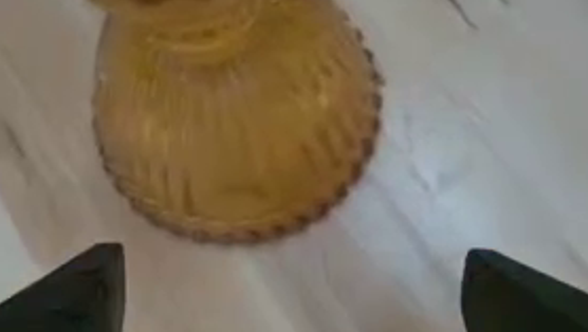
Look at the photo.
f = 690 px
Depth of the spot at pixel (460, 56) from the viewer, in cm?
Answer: 16.7
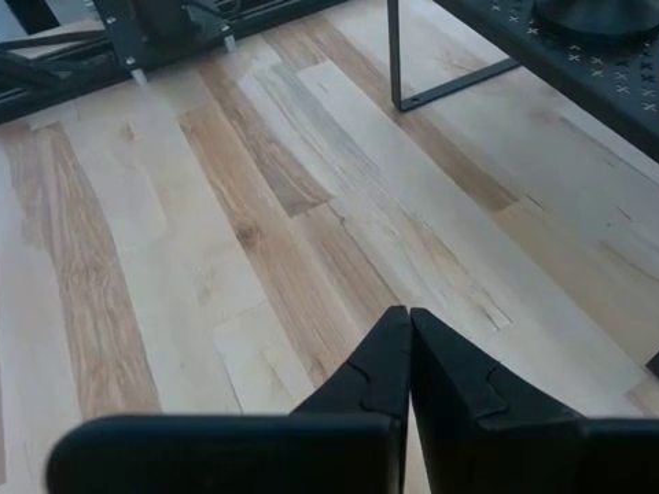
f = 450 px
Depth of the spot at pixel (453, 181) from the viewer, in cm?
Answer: 35.9
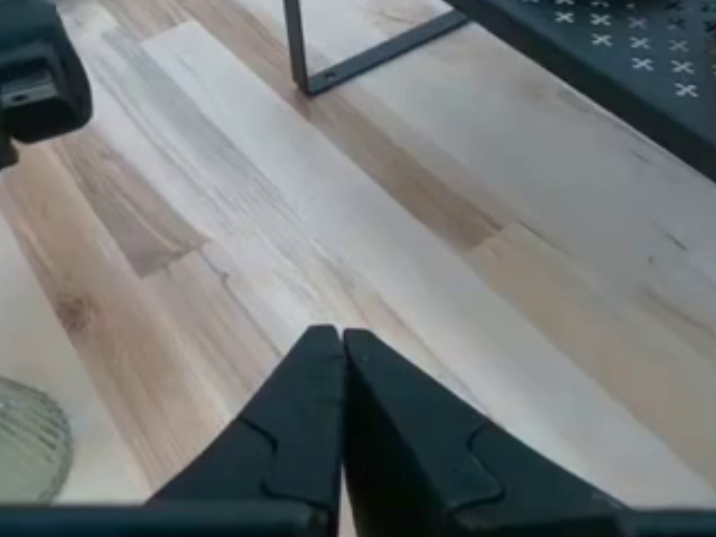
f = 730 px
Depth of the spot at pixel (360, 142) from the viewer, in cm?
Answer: 40.7
